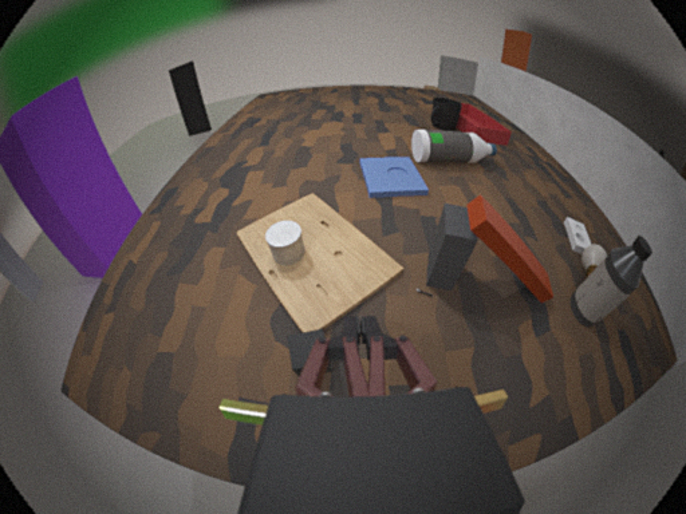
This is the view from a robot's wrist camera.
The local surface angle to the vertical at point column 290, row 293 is 90°.
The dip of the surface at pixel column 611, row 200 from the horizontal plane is 90°.
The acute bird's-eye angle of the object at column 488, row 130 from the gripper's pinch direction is 84°.
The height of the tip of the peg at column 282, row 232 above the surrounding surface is 0.037m.
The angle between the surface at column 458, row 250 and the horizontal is 90°.
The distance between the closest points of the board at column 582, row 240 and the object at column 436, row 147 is 0.218m.
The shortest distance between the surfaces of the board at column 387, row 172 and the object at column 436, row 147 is 0.018m.
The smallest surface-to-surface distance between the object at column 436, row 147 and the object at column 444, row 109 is 0.137m.
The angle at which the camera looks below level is 50°.
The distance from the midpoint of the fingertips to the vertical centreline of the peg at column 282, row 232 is 0.167m.
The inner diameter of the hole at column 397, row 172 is 0.039m.
